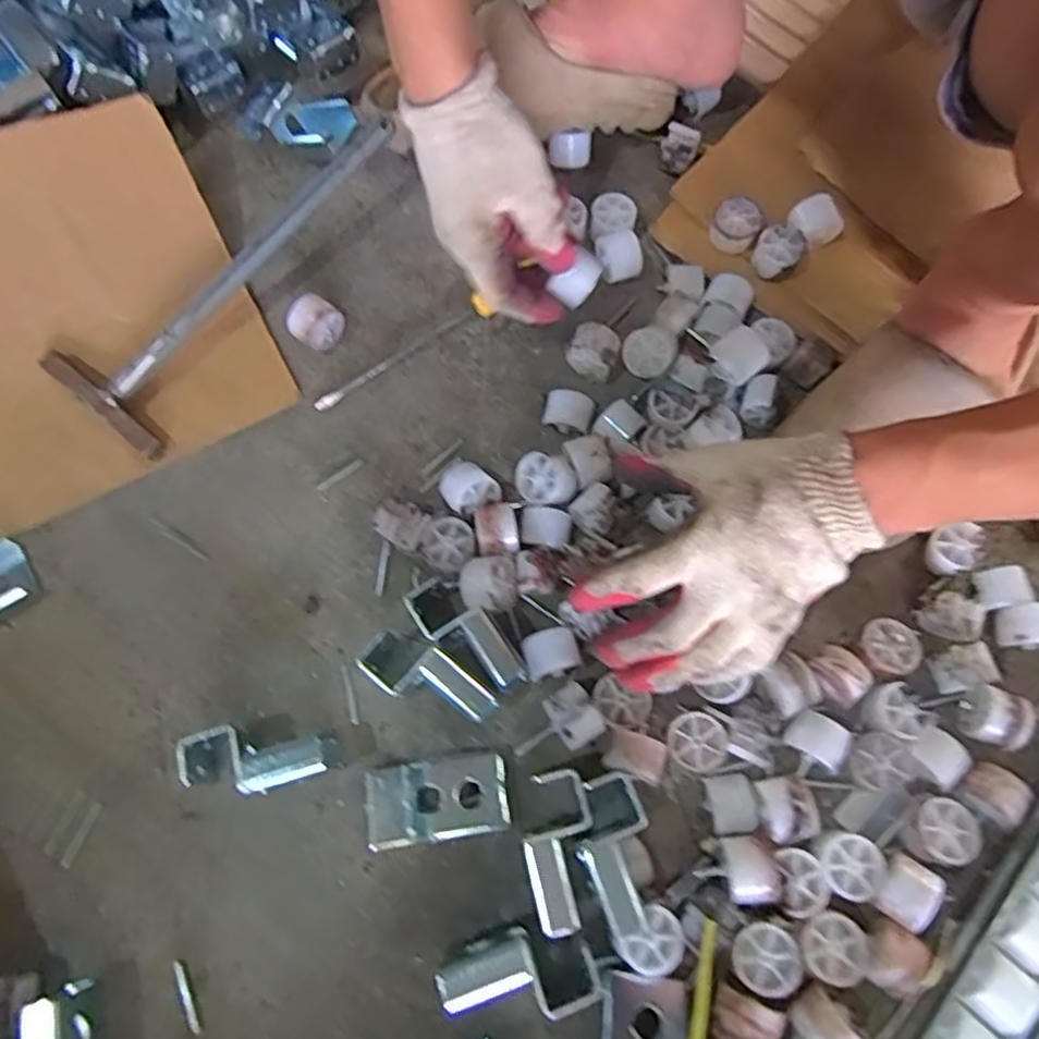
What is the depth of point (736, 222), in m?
0.546
